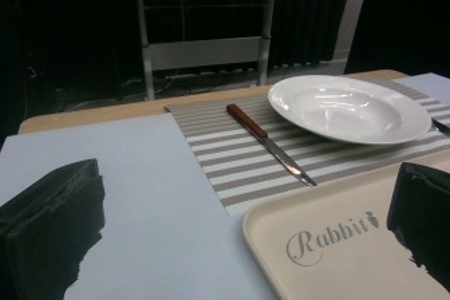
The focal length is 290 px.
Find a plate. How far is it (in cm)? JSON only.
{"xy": [348, 110], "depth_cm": 44.7}
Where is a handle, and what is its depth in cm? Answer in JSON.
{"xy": [236, 113], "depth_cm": 42.7}
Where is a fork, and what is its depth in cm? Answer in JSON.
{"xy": [442, 127], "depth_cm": 42.3}
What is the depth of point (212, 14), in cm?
192.6
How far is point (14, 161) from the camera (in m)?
0.34
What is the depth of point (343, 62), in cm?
276.2
